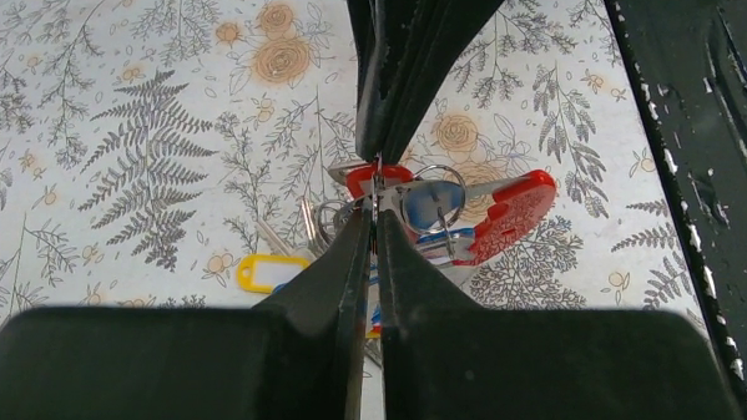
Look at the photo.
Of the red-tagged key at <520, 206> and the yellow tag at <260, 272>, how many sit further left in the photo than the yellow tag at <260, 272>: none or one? none
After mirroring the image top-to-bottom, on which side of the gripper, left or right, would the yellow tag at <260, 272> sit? left
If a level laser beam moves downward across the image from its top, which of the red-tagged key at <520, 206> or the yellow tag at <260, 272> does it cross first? the red-tagged key
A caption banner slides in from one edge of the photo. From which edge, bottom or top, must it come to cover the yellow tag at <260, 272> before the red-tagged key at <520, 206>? bottom
